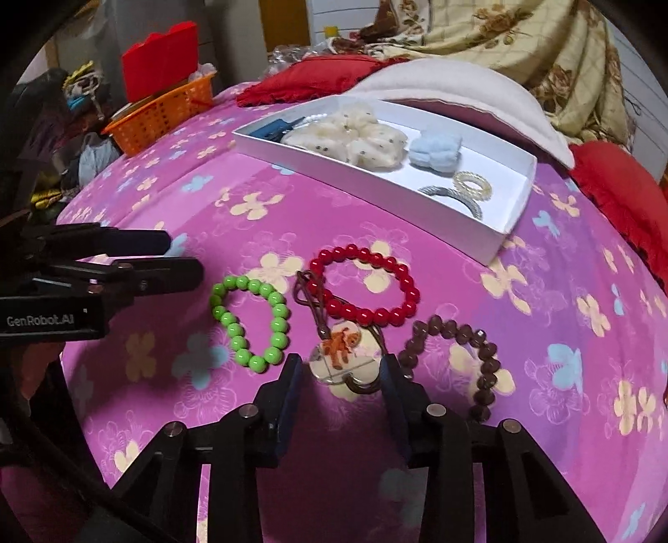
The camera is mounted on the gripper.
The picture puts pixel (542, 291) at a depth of 14.7 cm.
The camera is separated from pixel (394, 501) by 9.2 cm.
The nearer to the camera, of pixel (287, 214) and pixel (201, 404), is pixel (201, 404).
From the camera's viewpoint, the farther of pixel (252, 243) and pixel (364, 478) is pixel (252, 243).
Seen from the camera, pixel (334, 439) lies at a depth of 11.2 cm.
